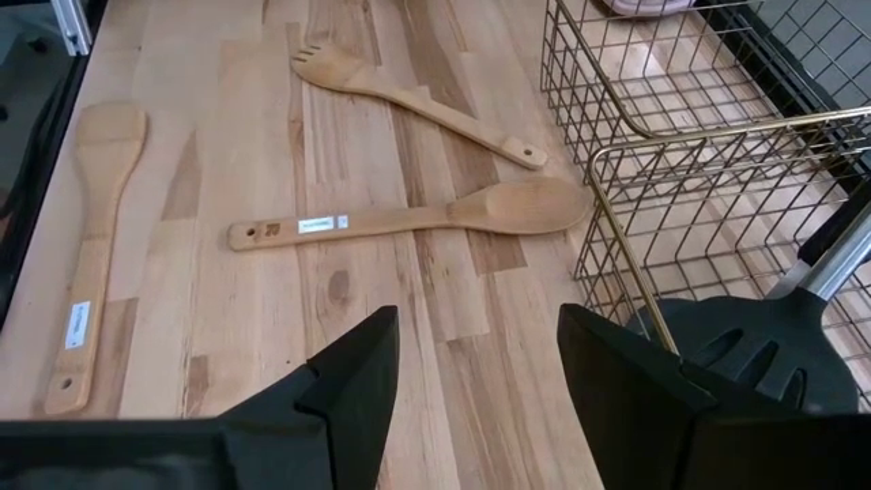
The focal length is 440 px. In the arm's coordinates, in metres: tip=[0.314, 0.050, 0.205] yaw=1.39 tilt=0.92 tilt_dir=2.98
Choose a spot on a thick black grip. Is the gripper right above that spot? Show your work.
Thick black grip: at (826, 233)
Spot straight below the gripper: (471, 446)
Offset right in the picture ≈ 0.257 m
Offset up in the picture ≈ 0.130 m
Picture right, in the arm's axes = (cos(yaw), sin(yaw)) = (cos(1.39), sin(1.39)) = (0.180, 0.984)
Picture up, in the arm's axes = (-sin(yaw), cos(yaw)) = (-0.984, 0.180)
Move = offset right · picture right + offset up · picture up = 0.257 · (0.180, 0.984) + 0.130 · (-0.984, 0.180) = (-0.082, 0.276) m
New position = tip + move = (0.314, 0.050) + (-0.082, 0.276) = (0.232, 0.326) m
Distance to move = √((-0.082)² + 0.276²) = 0.288 m
Lined up (within 0.02 m)? 0.288 ≥ 0.02, so no
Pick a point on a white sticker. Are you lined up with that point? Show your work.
White sticker: at (76, 328)
Spot straight below the gripper: (471, 446)
Offset right in the picture ≈ -0.289 m
Offset up in the picture ≈ 0.077 m
Picture right, in the arm's axes = (cos(yaw), sin(yaw)) = (cos(1.39), sin(1.39)) = (0.180, 0.984)
Picture up, in the arm's axes = (-sin(yaw), cos(yaw)) = (-0.984, 0.180)
Move = offset right · picture right + offset up · picture up = -0.289 · (0.180, 0.984) + 0.077 · (-0.984, 0.180) = (-0.128, -0.271) m
New position = tip + move = (0.314, 0.050) + (-0.128, -0.271) = (0.186, -0.221) m
Distance to move = √((-0.128)² + (-0.271)²) = 0.300 m
Lined up (within 0.02 m)? 0.300 ≥ 0.02, so no
